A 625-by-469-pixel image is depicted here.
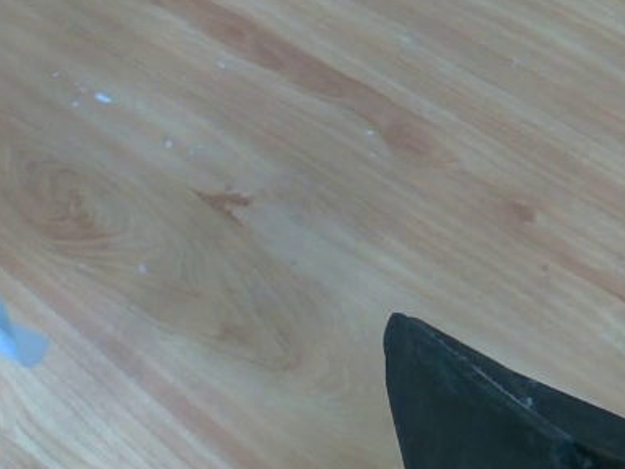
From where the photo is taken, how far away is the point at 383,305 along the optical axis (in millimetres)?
274

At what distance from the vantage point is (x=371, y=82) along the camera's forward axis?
11.40 inches

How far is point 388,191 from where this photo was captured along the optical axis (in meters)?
0.281

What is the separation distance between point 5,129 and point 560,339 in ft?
0.796

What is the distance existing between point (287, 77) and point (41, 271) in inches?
5.22

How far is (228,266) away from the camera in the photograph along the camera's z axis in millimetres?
281

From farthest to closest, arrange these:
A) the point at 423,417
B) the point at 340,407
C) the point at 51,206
the point at 51,206
the point at 340,407
the point at 423,417

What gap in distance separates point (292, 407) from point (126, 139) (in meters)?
0.132

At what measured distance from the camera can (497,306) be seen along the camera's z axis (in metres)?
0.271

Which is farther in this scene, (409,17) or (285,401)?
(409,17)

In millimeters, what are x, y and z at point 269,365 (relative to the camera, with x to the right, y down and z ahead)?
(-17, 51, 272)

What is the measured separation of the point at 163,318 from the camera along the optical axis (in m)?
0.279

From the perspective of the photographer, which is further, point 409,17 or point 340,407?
point 409,17

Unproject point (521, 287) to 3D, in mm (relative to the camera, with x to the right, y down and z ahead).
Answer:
(74, 19, 271)

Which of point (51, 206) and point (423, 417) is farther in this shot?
point (51, 206)

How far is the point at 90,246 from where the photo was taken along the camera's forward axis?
0.939ft

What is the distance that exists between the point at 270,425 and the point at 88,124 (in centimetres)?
14.9

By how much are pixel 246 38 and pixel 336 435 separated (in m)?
0.165

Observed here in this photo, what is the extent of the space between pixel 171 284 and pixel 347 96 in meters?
0.104

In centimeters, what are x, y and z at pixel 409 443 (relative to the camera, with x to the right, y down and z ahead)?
(1.8, 4.0, 13.7)

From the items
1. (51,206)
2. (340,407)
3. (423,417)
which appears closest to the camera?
(423,417)

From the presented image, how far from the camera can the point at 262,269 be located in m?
0.279

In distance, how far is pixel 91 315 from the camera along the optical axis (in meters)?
0.281
